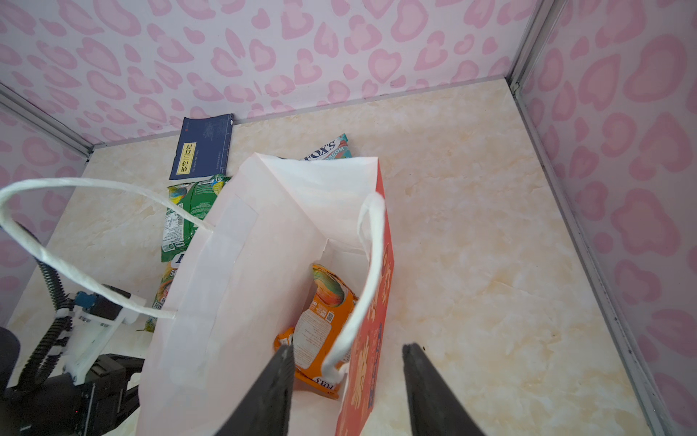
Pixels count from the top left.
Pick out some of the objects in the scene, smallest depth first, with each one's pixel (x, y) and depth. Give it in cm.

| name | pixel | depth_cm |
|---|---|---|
| white paper bag | [236, 286] | 23.4 |
| orange snack bag | [317, 329] | 33.2 |
| green snack bag | [197, 198] | 52.1 |
| dark blue book | [202, 150] | 60.4 |

